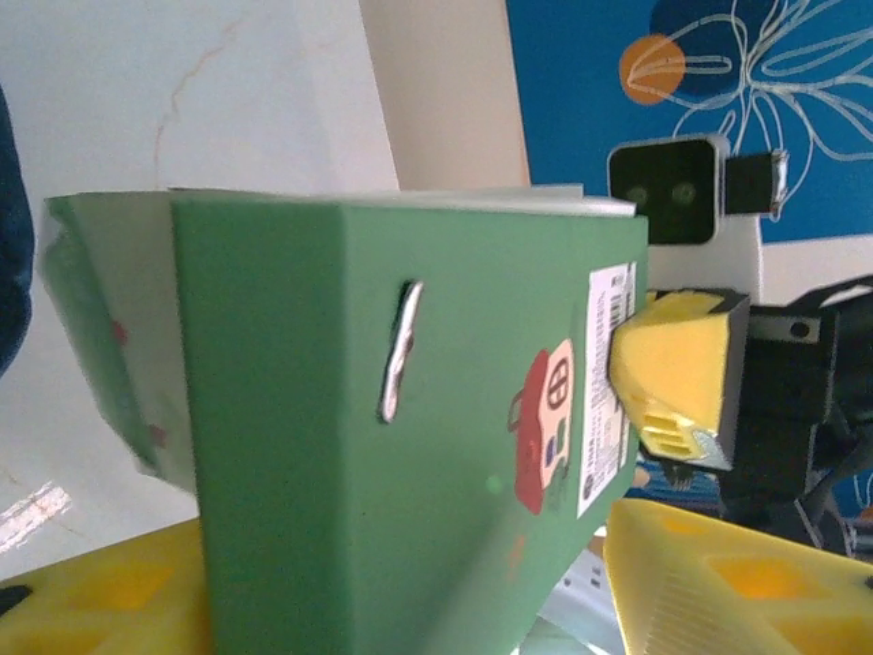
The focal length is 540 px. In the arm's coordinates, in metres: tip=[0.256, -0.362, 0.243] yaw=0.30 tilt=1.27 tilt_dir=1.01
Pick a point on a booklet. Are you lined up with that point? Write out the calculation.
Booklet: at (343, 411)
Going straight down, the gripper lands at: (447, 523)
Error right in the picture ≈ -0.045 m
Error up in the picture ≈ 0.018 m
Picture right, in the arm's axes = (cos(yaw), sin(yaw)) = (cos(0.30), sin(0.30)) = (0.955, 0.296)
Picture up, in the arm's axes = (-sin(yaw), cos(yaw)) = (-0.296, 0.955)
Move = error right * picture right + error up * picture up = -0.045 * (0.955, 0.296) + 0.018 * (-0.296, 0.955) = (-0.048, 0.004) m
New position = tip + move = (0.256, -0.362) + (-0.048, 0.004) = (0.208, -0.358) m
Length of the move = sqrt((-0.048)^2 + 0.004^2) = 0.048 m
Lined up (within 0.02 m)? 0.048 >= 0.02, so no
